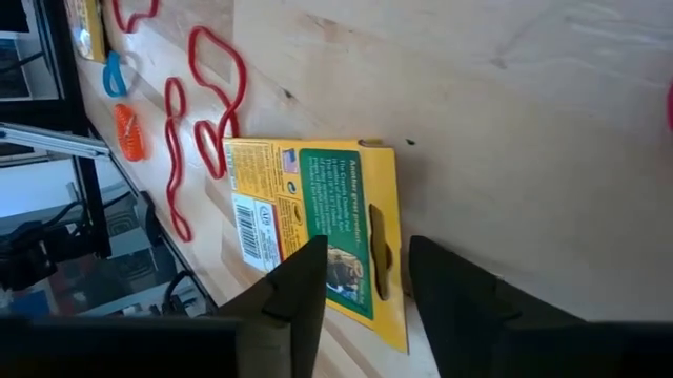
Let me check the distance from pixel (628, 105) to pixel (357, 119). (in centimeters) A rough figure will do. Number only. 7
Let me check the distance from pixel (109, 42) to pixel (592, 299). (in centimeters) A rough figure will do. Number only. 38
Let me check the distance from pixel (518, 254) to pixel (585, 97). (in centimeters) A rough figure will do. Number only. 4
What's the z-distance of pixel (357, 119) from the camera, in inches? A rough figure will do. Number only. 5
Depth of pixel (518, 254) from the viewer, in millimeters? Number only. 88
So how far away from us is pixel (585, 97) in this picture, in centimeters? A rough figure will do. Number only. 7
